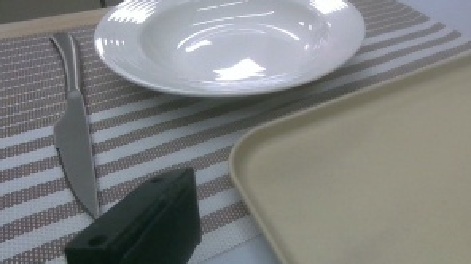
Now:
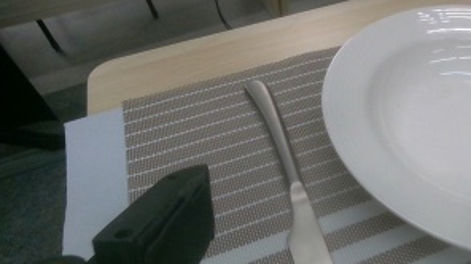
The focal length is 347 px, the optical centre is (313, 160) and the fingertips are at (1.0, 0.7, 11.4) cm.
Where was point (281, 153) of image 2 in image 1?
[69, 76]
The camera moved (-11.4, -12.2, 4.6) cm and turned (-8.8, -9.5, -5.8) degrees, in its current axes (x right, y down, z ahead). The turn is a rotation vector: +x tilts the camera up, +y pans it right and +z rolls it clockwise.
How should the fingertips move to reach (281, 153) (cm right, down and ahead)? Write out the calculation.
Match in image 1: (69, 76)
Lens distortion: small
With the camera's turn undone = (69, 76) rotated by (8.8, 9.5, 5.8) degrees = (148, 7)
Parallax in y = 7 - 153 = -146 px
Pixels from centre = 7 - 160 = -153 px
Depth = (focal length · move down - pixels from centre · move ahead) / parallax = (347 · (-12.2) - (-153) · 4.6) / (-146) = (-4233.4 - (-703.8)) / (-146) = -3529.6 / (-146) = 24.2 cm
Right of the camera = (x - centre x) · depth / focal length = (281 - 313) · 24.2 / 347 = -2.2 cm
Down from the camera = (y - centre y) · depth / focal length = (153 - 160) · 24.2 / 347 = -0.5 cm
Offset = (right, down, depth) - fingertips = (-2.2, -0.5, 24.2) - (1.0, 0.7, 11.4) = (-3.2, -1.2, 12.8) cm
Would the fingertips close on that exact spot? no
